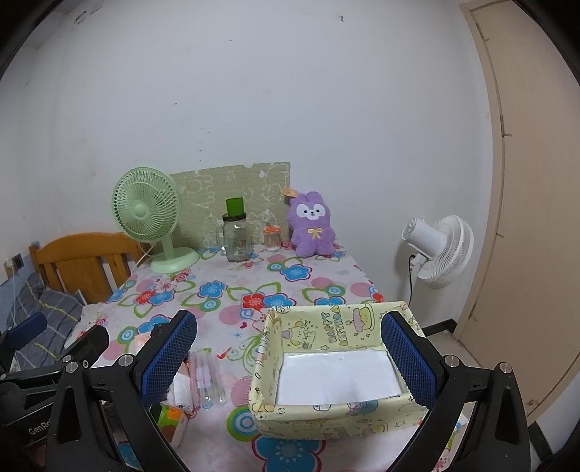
- range to the spot at <227, 237>: 25.3 inches.
- yellow box visible: YES.
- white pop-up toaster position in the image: No white pop-up toaster visible.
- camera-to-spot at <155, 315> distance: 16.6 inches.
